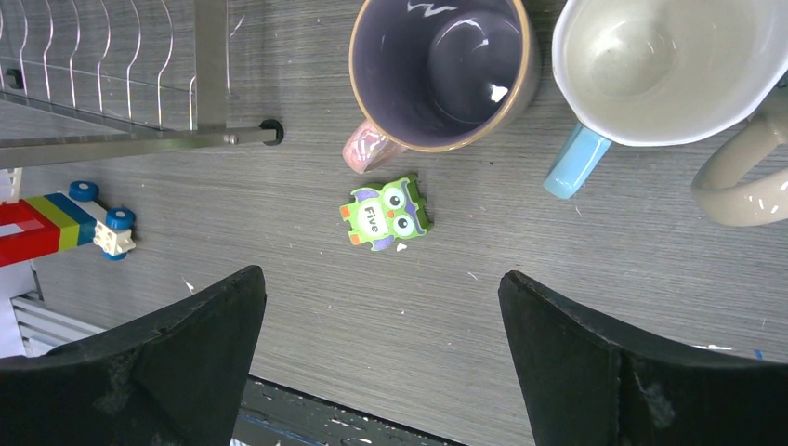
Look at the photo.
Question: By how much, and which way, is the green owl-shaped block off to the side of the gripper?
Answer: right 0.002 metres

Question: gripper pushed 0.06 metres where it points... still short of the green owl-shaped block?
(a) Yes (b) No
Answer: a

